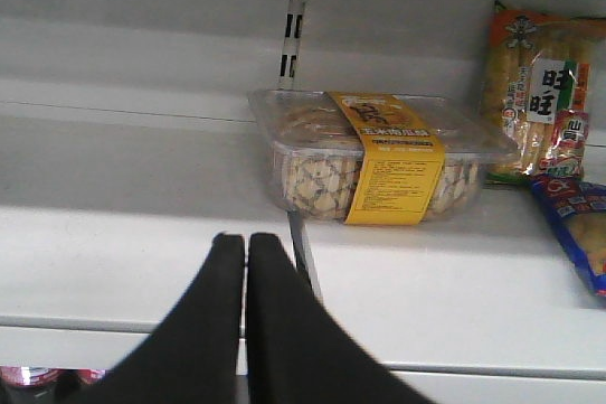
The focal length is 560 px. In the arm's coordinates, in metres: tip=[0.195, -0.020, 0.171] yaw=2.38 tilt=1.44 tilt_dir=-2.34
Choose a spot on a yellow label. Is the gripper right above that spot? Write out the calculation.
Yellow label: pixel (377, 154)
Going straight down, the gripper lands: below the picture
Offset right in the picture ~ 0.126 m
Offset up in the picture ~ 0.321 m
Picture right, in the arm's axes = (cos(yaw), sin(yaw)) = (cos(2.38), sin(2.38)) = (-0.724, 0.690)
Picture up, in the arm's axes = (-sin(yaw), cos(yaw)) = (-0.690, -0.724)
Move = offset right * picture right + offset up * picture up = 0.126 * (-0.724, 0.690) + 0.321 * (-0.690, -0.724) = (-0.313, -0.145) m
Goal = tip + move = (0.195, -0.020) + (-0.313, -0.145) = (-0.118, -0.165) m
Distance to move = sqrt((-0.313)**2 + (-0.145)**2) = 0.345 m
Lined up (within 0.02 m)? 0.345 >= 0.02, so no
